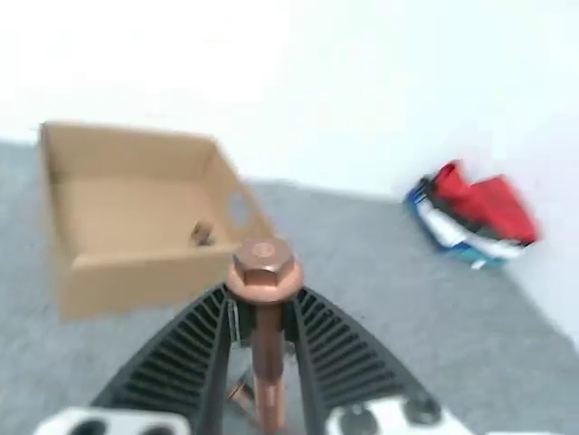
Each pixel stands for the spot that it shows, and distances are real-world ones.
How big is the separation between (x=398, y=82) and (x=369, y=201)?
216mm

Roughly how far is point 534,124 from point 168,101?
2.031ft

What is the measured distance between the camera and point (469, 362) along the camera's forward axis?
1.636ft

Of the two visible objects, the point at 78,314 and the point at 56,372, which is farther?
the point at 78,314

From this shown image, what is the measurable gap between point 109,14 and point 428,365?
50.3 cm

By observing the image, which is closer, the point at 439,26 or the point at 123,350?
the point at 123,350

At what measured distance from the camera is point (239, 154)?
0.58m

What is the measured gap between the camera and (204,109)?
1.690 feet

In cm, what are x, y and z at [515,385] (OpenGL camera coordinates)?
(27.8, -20.6, -50.2)

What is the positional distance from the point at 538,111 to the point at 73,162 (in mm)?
731

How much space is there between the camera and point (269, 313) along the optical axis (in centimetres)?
11.5

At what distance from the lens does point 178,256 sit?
1.103 feet

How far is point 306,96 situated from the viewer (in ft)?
1.81

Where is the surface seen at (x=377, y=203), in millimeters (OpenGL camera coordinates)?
(160, 25, -733)

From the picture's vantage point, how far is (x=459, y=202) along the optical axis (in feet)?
2.31

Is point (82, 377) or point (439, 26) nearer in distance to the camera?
point (82, 377)

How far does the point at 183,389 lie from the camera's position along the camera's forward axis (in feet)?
0.27
